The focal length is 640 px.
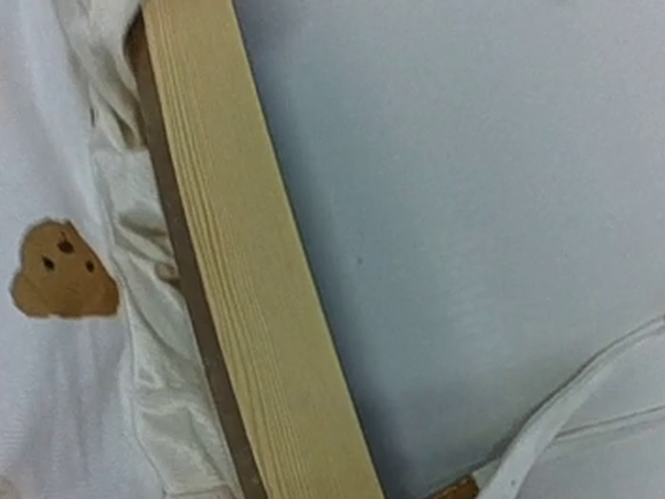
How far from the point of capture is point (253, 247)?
0.195 m

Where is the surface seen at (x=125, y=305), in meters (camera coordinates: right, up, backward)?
(-0.061, -0.017, -0.183)

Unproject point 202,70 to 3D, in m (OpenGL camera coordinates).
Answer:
(-0.044, 0.059, -0.204)

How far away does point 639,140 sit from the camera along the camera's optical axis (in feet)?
0.665

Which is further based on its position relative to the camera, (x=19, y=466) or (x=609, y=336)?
(x=609, y=336)

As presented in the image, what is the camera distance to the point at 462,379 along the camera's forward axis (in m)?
0.241

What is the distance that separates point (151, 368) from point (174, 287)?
2.5 cm

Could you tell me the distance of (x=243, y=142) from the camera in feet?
0.679

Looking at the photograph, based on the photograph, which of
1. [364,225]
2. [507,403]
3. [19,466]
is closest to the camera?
[19,466]

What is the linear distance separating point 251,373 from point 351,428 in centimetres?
3.8

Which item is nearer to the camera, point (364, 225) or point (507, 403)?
point (507, 403)

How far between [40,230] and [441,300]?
0.149 meters

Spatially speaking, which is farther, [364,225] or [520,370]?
[364,225]

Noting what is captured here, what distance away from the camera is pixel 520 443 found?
21.6cm

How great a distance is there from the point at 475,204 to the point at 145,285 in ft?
0.412

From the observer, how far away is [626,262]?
205 mm

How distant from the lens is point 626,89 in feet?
0.674

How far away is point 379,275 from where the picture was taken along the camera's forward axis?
263 mm

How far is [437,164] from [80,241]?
138 mm

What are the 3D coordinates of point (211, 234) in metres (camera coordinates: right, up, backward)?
(-0.036, 0.004, -0.187)

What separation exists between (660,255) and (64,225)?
194 mm

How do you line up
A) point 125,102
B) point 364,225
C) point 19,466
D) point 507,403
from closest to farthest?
point 19,466
point 125,102
point 507,403
point 364,225

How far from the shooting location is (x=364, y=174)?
0.269 metres
